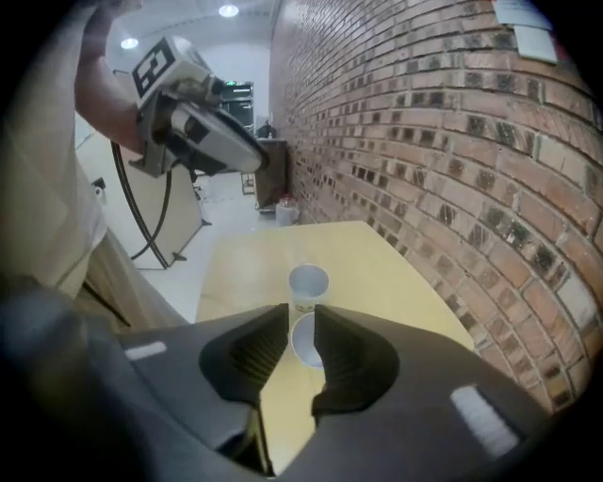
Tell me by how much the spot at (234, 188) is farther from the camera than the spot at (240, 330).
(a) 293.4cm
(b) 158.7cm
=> a
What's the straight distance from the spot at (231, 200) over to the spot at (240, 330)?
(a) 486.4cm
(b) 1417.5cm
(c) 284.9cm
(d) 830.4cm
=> c
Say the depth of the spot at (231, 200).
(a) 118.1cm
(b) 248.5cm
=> b
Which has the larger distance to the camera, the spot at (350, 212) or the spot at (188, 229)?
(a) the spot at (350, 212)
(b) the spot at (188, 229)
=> b
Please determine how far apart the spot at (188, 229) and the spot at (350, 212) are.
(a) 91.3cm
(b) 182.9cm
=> b
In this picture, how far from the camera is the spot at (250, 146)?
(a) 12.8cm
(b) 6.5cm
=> a
